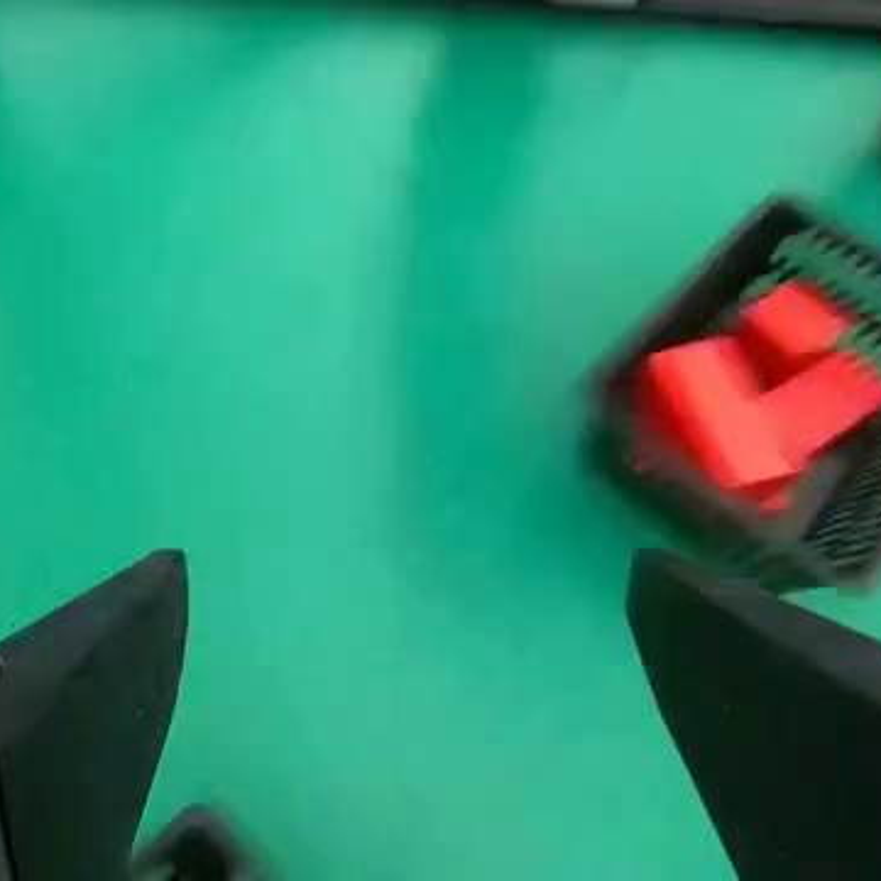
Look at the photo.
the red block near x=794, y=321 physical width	4.0 cm
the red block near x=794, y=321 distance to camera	32.6 cm
